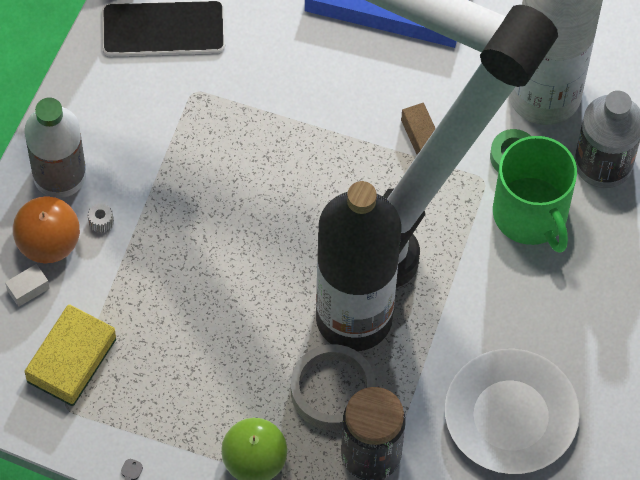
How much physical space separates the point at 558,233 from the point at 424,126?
8.72 inches

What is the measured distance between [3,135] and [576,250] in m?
1.15

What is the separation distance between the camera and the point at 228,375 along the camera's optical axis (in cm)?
293.6

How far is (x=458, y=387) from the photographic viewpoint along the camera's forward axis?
291.7cm

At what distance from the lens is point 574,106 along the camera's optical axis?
3.07 metres

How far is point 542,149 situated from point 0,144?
1.13 metres

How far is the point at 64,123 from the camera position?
291.8cm

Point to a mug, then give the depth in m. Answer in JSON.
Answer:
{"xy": [535, 192], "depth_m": 3.036}

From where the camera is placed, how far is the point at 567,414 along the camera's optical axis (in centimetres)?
290.7

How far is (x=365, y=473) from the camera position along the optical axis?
2859 mm

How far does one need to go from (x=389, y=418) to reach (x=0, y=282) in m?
0.50

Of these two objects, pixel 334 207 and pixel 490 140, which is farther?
pixel 490 140

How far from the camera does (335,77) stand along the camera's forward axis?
10.181 ft

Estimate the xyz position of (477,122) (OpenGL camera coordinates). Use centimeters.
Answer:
(15.5, 11.5, -256.0)

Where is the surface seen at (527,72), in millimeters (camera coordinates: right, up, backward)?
(191, 154, -2403)

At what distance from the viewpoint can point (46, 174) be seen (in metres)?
2.98

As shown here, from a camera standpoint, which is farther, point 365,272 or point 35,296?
point 35,296
